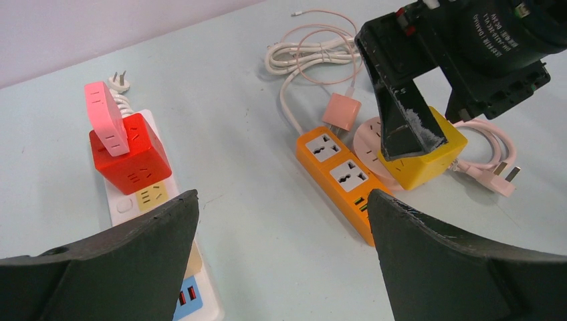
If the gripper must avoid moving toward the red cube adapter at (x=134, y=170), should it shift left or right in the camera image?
right
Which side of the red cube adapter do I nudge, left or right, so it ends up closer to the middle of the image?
left
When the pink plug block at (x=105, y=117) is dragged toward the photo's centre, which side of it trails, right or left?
left
